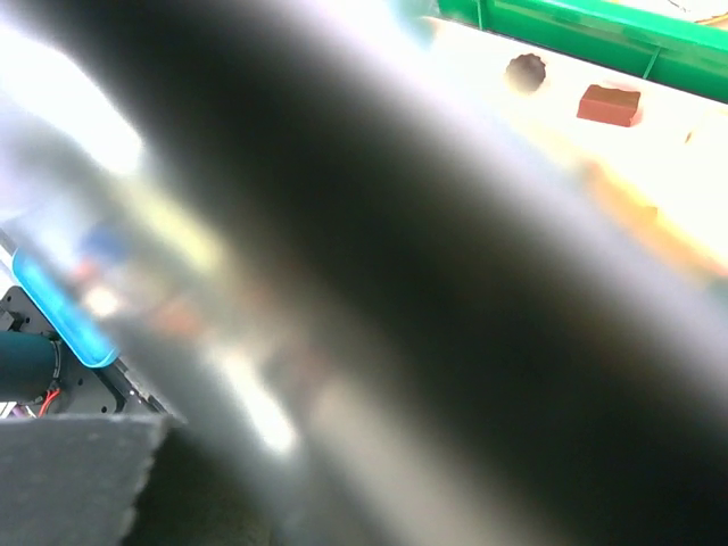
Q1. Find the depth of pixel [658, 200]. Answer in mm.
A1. I'd say 290 millimeters.

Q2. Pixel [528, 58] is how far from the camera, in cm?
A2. The depth is 31.9 centimeters.

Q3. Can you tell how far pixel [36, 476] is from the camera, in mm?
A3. I'd estimate 31 millimeters.

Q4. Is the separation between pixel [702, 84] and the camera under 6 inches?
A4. No

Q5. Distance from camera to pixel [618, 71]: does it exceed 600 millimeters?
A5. No

